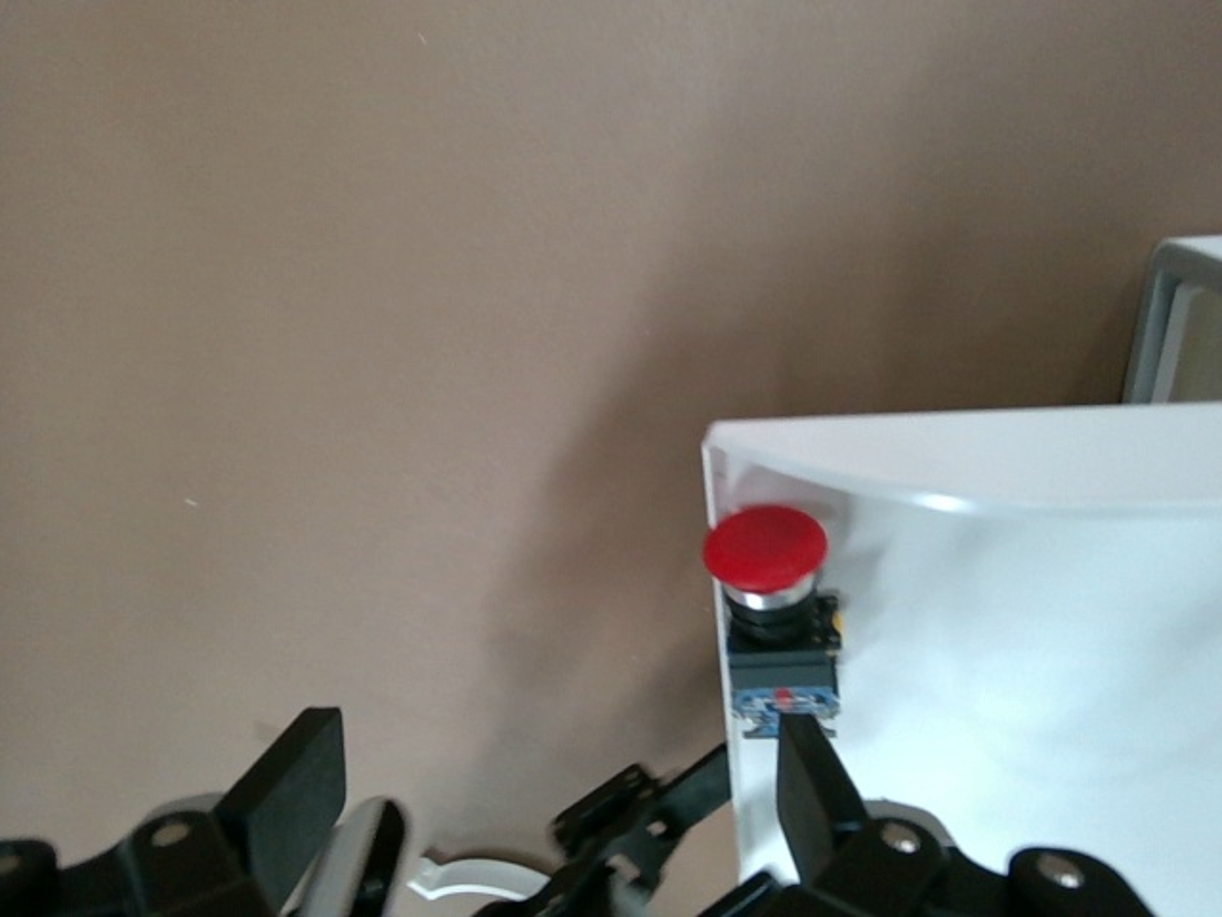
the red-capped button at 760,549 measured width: 39 mm
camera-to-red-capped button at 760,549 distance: 247 mm
